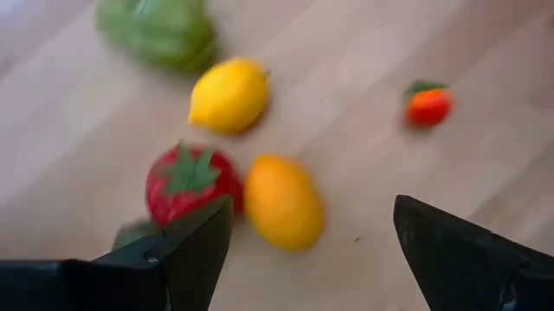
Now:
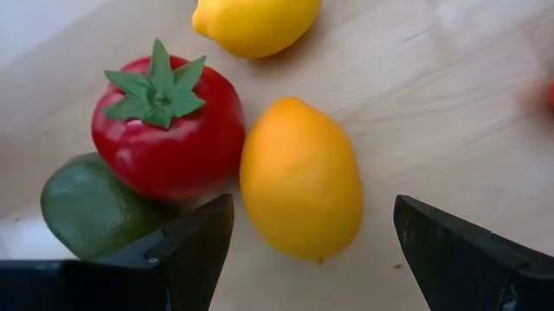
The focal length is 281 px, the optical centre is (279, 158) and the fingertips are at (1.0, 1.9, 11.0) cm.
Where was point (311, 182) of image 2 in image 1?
[291, 206]
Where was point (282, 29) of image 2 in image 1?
[249, 111]
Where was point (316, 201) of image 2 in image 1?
[296, 216]
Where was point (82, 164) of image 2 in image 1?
[137, 229]
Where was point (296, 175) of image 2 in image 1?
[281, 204]
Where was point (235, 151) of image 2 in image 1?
[237, 196]
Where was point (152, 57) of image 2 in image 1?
[178, 152]
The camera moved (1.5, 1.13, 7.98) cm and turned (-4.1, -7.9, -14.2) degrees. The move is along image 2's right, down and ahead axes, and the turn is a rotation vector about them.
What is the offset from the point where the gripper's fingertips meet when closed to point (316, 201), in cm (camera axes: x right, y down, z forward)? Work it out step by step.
Same point in image 1: (296, 216)
Lens distortion: small
Corrected for the turn = (296, 216) rotated by (4.1, 7.9, 14.2) degrees = (322, 203)
Shift in x = 322 − 316 = 6 px, too small to triangulate
Estimated depth ≈ 11.3 cm
Right of the camera = (x − centre x) × depth / focal length = (316 − 279) × 11.3 / 281 = 1.5 cm
Down from the camera = (y − centre y) × depth / focal length = (201 − 158) × 11.3 / 281 = 1.7 cm
From the fingertips = (right, down, depth) − fingertips = (1.5, 1.7, 11.3) − (1.0, 1.9, 11.0) = (0.5, -0.2, 0.3) cm
Between the fingers? yes
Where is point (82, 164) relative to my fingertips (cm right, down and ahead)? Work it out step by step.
Same point in image 1: (137, 229)
Lens distortion: small
Corrected for the turn = (137, 229) rotated by (4.1, 7.9, 14.2) degrees = (174, 175)
Shift in x = 174 − 82 = 92 px
Pixels from centre = 174 − 279 = -105 px
Depth = (focal length × move right − pixels from centre × move ahead) / shift = (281 × 1.5 − (-105) × 7.98) / 92 = (421.5 − (-837.9)) / 92 = 1259.4 / 92 = 13.7 cm
Right of the camera = (x − centre x) × depth / focal length = (82 − 279) × 13.7 / 281 = -9.6 cm
Down from the camera = (y − centre y) × depth / focal length = (164 − 158) × 13.7 / 281 = 0.3 cm
From the fingertips = (right, down, depth) − fingertips = (-9.6, 0.3, 13.7) − (1.0, 1.9, 11.0) = (-10.6, -1.6, 2.7) cm
Between the fingers? no
